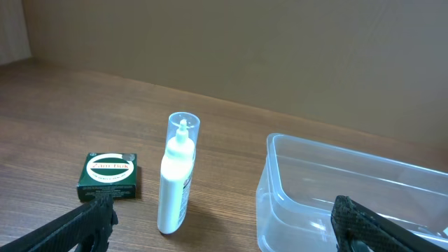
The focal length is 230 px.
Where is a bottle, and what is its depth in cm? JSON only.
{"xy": [179, 157], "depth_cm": 21.1}
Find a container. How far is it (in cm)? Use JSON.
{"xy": [315, 171], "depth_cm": 32.8}
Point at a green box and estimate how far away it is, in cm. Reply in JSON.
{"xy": [108, 178], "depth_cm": 27.6}
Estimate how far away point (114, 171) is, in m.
0.28
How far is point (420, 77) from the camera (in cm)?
54.7
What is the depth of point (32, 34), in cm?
56.3
